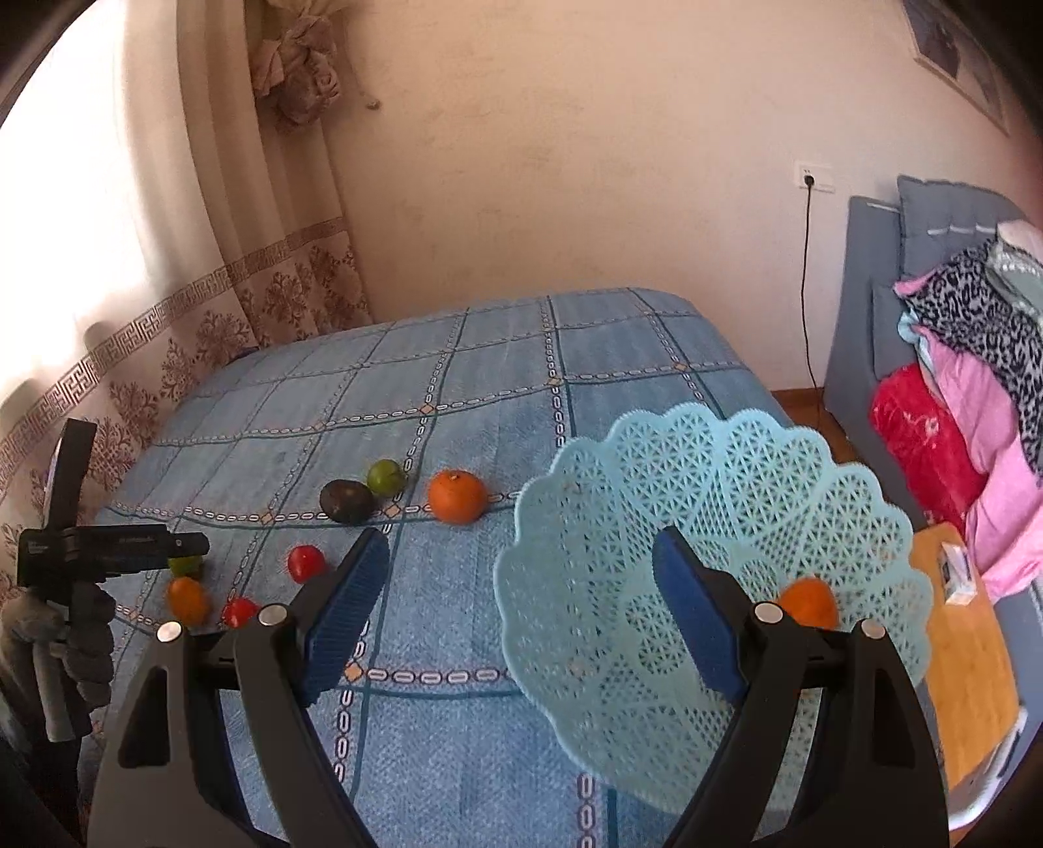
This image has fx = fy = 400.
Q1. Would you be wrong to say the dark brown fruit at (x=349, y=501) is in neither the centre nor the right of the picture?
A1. no

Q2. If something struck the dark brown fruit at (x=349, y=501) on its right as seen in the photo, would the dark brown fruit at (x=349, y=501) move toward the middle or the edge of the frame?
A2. the edge

